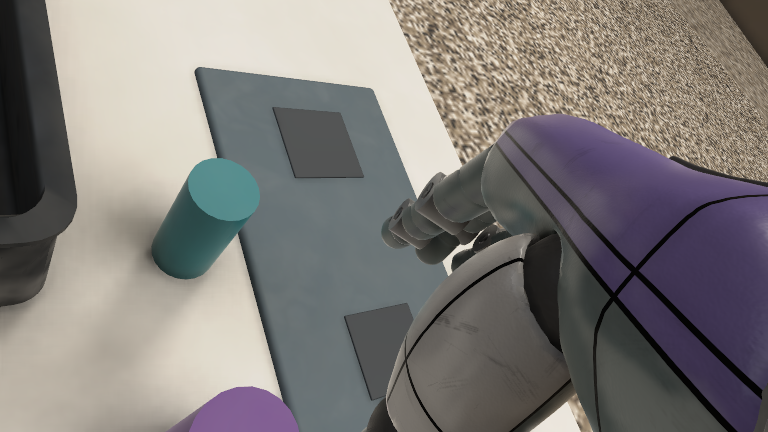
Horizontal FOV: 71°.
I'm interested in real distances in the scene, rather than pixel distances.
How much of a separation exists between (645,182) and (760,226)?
0.019 meters

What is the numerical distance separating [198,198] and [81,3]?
0.252 meters

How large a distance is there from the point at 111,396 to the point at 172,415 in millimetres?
37

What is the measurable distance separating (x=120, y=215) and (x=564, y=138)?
34.4 centimetres

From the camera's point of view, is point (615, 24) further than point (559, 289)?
Yes

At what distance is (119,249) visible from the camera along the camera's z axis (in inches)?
14.22

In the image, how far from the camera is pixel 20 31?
288mm

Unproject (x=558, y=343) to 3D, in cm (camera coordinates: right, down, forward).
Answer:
(2.8, 2.0, 8.6)

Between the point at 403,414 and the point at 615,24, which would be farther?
the point at 615,24

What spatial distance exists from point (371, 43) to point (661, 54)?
3.258 feet

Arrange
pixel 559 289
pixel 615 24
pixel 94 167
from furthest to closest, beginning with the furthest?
pixel 615 24 > pixel 94 167 > pixel 559 289

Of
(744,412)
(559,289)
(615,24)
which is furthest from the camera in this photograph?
(615,24)

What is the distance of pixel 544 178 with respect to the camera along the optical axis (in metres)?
0.102

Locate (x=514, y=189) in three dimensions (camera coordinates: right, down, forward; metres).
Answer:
(0.027, -0.006, 0.112)

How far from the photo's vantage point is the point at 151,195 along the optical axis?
392 mm

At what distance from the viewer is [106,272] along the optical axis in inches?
13.76

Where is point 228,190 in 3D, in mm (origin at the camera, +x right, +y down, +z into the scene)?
(-94, -15, 323)

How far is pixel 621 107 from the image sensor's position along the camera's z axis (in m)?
1.005

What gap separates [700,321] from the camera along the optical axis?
0.059 metres

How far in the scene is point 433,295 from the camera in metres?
0.101

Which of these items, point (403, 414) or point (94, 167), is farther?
point (94, 167)

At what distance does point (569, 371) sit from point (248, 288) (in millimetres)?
347

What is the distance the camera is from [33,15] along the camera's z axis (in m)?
0.295
